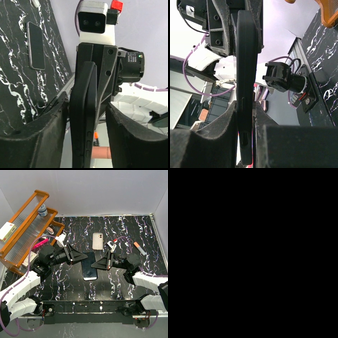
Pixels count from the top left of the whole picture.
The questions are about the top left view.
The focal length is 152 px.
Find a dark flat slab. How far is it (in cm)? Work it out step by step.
Pixel: (36, 45)
Edge pixels: (33, 23), (37, 69)
Apparent size = sqrt((37 - 33)^2 + (69 - 23)^2) = 46 px
True size: about 15.2 cm
Depth = focal length * true size / apparent size = 152 * 15.2 / 46 = 50.2 cm
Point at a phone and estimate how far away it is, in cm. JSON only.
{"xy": [82, 115], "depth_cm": 11.4}
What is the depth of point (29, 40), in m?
0.459
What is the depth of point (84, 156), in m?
0.143
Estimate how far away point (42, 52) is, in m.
0.527
